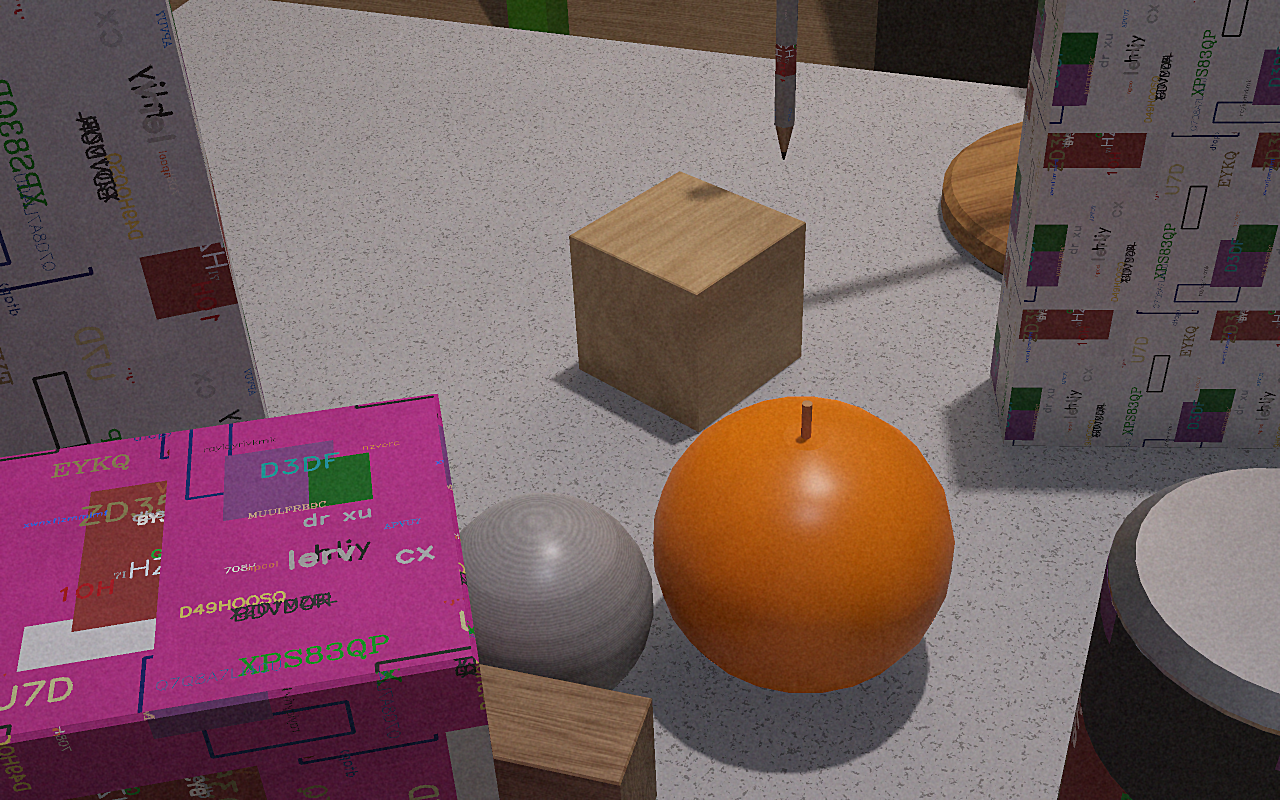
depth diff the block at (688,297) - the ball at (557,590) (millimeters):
96
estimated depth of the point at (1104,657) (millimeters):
267
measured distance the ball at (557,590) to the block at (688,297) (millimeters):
128
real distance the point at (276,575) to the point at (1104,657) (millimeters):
144
